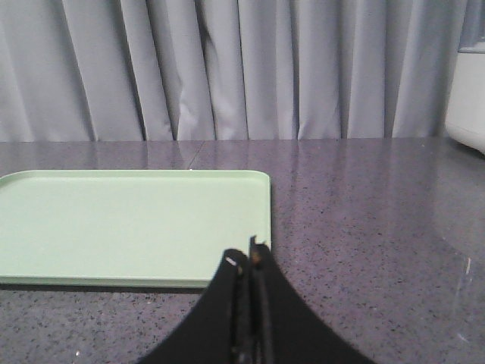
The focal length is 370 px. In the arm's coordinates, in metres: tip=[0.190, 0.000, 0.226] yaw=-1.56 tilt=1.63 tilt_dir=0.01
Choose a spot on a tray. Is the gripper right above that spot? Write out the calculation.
Tray: at (83, 227)
Going straight down, the gripper lands: below the image
Gap right in the image ≈ -0.177 m
Gap up in the image ≈ 0.260 m
Image right, in the arm's axes = (cos(yaw), sin(yaw)) = (cos(-1.56), sin(-1.56)) = (0.011, -1.000)
Image up, in the arm's axes = (-sin(yaw), cos(yaw)) = (1.000, 0.011)
Move = gap right × image right + gap up × image up = -0.177 × (0.011, -1.000) + 0.260 × (1.000, 0.011) = (0.258, 0.180) m
Goal = tip + move = (0.190, 0.000) + (0.258, 0.180) = (0.448, 0.180) m
Length of the move = √(0.258² + 0.180²) = 0.315 m
Lined up (within 0.02 m)? 0.315 ≥ 0.02, so no
